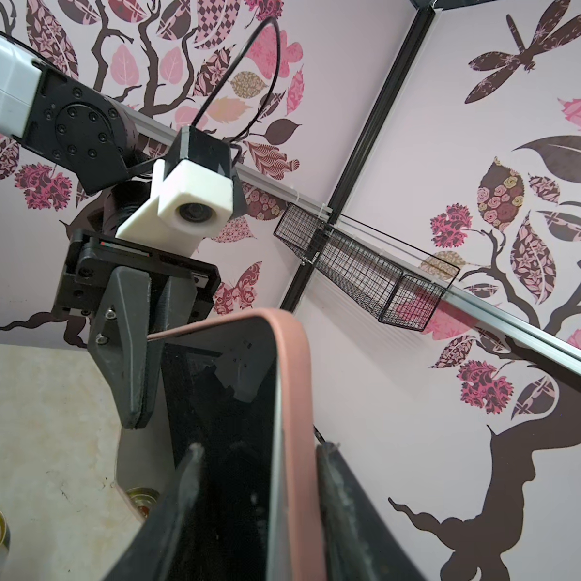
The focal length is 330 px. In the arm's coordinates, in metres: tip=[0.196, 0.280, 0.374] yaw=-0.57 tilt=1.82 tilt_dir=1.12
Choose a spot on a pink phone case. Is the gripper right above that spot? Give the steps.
Pink phone case: at (294, 359)
Spot straight below the gripper: below the image
Gap right in the image ≈ -0.007 m
Gap up in the image ≈ -0.007 m, after correcting for the viewing angle (in raw pixels, the point is above the landing spot)
Image right, in the arm's axes = (cos(yaw), sin(yaw)) = (cos(-0.57), sin(-0.57)) = (0.842, -0.540)
Image up, in the arm's axes = (-sin(yaw), cos(yaw)) = (0.540, 0.842)
Move = gap right × image right + gap up × image up = -0.007 × (0.842, -0.540) + (-0.007) × (0.540, 0.842) = (-0.010, -0.002) m
Goal = tip + move = (0.196, 0.280) + (-0.010, -0.002) = (0.186, 0.278) m
Distance to move = √((-0.010)² + (-0.002)²) = 0.010 m
Lined up (within 0.02 m)? 0.010 < 0.02, so yes
